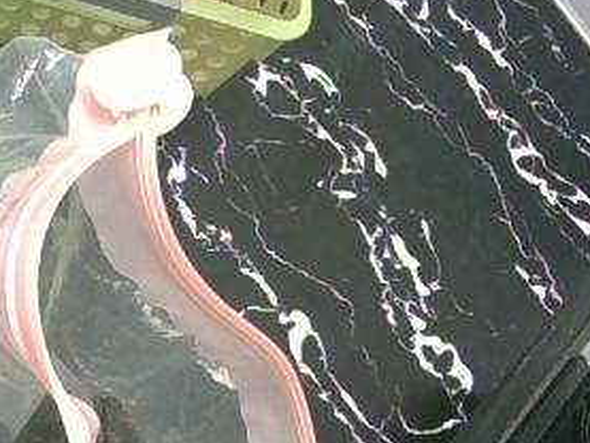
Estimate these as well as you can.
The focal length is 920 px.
Judging by eye, point 113,15 is 40.0 cm from the camera.
Comparing how far point 175,99 and point 335,139 are from the camera, the nearer is point 175,99.
The real-world distance between point 175,99 and point 113,15 is approximately 27.4 cm.
The range offset of point 218,81 beyond point 130,5 is 8.2 cm.
